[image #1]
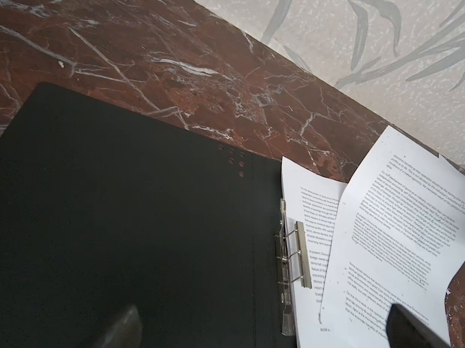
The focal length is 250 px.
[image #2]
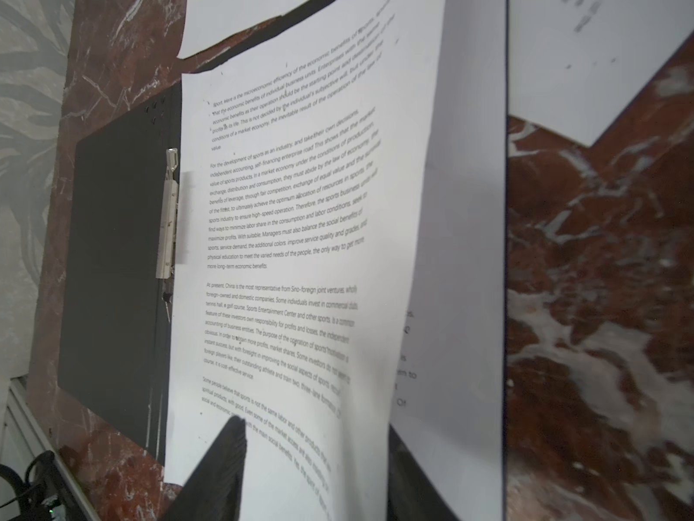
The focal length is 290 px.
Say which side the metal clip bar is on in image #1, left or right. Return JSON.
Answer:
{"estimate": "right"}
